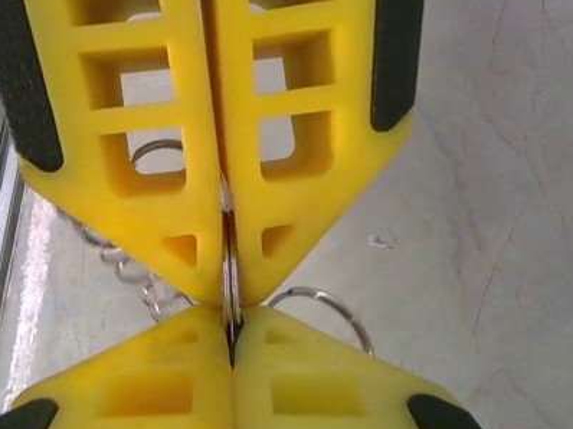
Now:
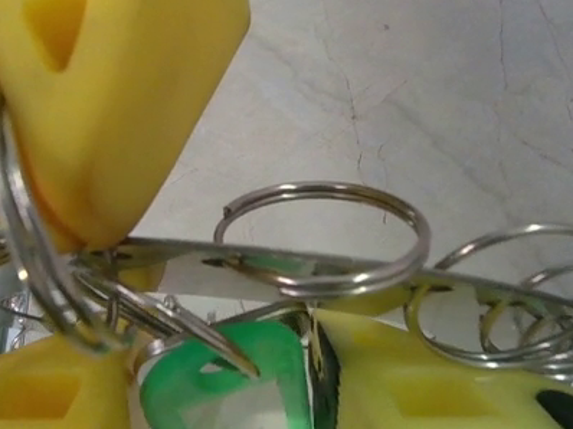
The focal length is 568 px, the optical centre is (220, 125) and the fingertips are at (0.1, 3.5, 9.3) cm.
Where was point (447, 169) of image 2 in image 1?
[419, 127]
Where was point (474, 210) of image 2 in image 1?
[431, 168]
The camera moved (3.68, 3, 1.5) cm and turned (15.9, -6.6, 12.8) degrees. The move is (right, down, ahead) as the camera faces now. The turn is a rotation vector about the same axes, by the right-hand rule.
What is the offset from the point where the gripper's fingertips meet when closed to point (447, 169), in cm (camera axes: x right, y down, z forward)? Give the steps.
Same point in image 1: (419, 127)
Lens distortion: small
Corrected for the turn = (419, 127) rotated by (-15.9, 6.6, -12.8) degrees = (517, 235)
Shift in x = 517 - 447 = 70 px
Pixels from centre = 517 - 220 = 297 px
Depth = (focal length · move right - pixels from centre · move ahead) / shift = (568 · 3.68 - 297 · 1.5) / 70 = (2090.24 - 445.5) / 70 = 1644.74 / 70 = 23.5 cm
Right of the camera = (x - centre x) · depth / focal length = (447 - 220) · 23.5 / 568 = 9.4 cm
Down from the camera = (y - centre y) · depth / focal length = (169 - 125) · 23.5 / 568 = 1.8 cm
From the fingertips = (right, down, depth) - fingertips = (9.4, 1.8, 23.5) - (0.1, 3.5, 9.3) = (9.3, -1.7, 14.2) cm
If I closed now, would that point be between the fingertips? no
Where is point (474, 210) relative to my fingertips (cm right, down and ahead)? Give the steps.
Same point in image 1: (431, 168)
Lens distortion: small
Corrected for the turn = (431, 168) rotated by (-15.9, 6.6, -12.8) degrees = (546, 277)
Shift in x = 546 - 474 = 72 px
Pixels from centre = 546 - 220 = 326 px
Depth = (focal length · move right - pixels from centre · move ahead) / shift = (568 · 3.68 - 326 · 1.5) / 72 = (2090.24 - 489) / 72 = 1601.24 / 72 = 22.2 cm
Right of the camera = (x - centre x) · depth / focal length = (474 - 220) · 22.2 / 568 = 9.9 cm
Down from the camera = (y - centre y) · depth / focal length = (210 - 125) · 22.2 / 568 = 3.3 cm
From the fingertips = (right, down, depth) - fingertips = (9.9, 3.3, 22.2) - (0.1, 3.5, 9.3) = (9.8, -0.2, 12.9) cm
If I closed now, would that point be between the fingertips? no
